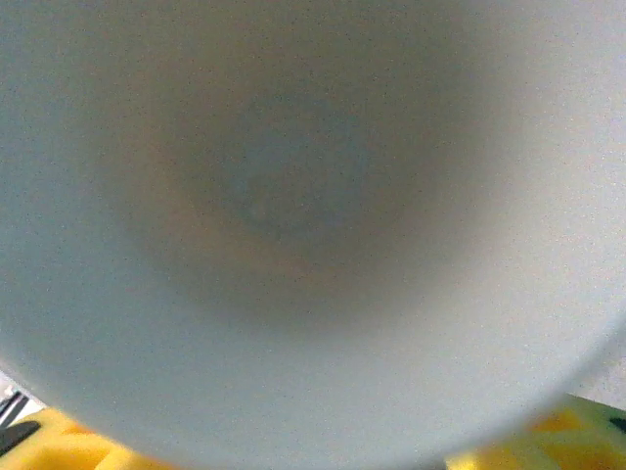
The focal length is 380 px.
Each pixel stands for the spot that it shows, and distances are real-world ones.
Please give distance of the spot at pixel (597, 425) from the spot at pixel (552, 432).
7 millimetres

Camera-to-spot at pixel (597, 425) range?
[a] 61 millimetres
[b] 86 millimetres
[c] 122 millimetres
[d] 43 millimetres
[a]

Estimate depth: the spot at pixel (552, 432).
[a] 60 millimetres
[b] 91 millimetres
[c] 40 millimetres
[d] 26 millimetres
[a]

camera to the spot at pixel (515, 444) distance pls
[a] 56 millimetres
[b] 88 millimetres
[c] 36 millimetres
[a]

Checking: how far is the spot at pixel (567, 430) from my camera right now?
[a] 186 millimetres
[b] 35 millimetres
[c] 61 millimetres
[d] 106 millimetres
[c]

